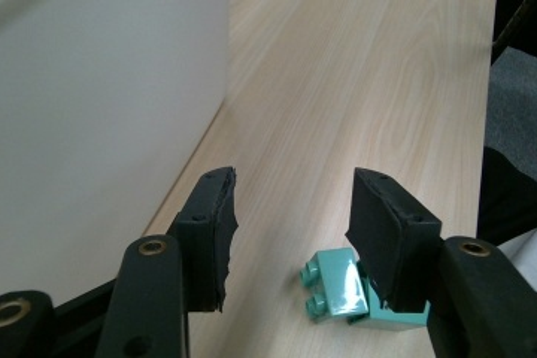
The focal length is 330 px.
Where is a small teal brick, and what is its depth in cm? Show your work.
Pixel: (328, 275)
Endpoints: (326, 251), (338, 317)
Apparent size = √((338 - 326)² + (317 - 251)²) = 67 px
Real size ≈ 3.1 cm
Distance = focal length · real size / apparent size = 330 · 3.1 / 67 = 15.3 cm
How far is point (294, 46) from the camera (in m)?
0.286
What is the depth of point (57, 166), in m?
0.093
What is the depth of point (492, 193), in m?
0.293
